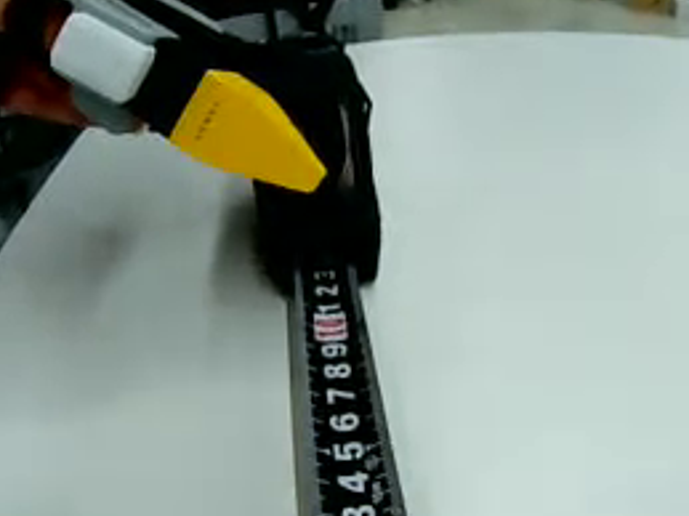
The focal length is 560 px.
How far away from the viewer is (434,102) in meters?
0.387

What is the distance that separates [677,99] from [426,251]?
0.281 meters

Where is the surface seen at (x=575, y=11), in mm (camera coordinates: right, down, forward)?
(1565, -1733, 3406)

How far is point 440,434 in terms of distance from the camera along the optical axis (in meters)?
0.164

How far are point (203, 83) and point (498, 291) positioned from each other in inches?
5.27

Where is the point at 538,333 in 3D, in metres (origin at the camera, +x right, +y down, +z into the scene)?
(0.070, 0.027, 0.194)

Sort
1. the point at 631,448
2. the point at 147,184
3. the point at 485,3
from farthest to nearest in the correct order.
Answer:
the point at 485,3
the point at 147,184
the point at 631,448

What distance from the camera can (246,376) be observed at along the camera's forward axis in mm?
193

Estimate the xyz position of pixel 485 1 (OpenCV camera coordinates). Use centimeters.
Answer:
(97.9, -185.8, 366.0)

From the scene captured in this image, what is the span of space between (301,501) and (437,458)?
0.042 meters

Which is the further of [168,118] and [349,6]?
[349,6]

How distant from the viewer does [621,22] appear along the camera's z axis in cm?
318.6

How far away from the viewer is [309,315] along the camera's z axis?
190mm

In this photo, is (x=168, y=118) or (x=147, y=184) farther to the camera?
(x=147, y=184)

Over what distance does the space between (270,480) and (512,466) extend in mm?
72

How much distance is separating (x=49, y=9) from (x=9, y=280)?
0.164m

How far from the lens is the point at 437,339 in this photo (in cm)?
19.8

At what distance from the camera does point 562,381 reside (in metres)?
0.173

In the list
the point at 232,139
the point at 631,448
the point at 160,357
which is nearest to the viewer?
the point at 631,448

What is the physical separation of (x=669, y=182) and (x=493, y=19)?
341.6 cm

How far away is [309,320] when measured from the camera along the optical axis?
188mm

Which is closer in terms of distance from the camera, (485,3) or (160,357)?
(160,357)

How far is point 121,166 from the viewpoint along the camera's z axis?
0.361m
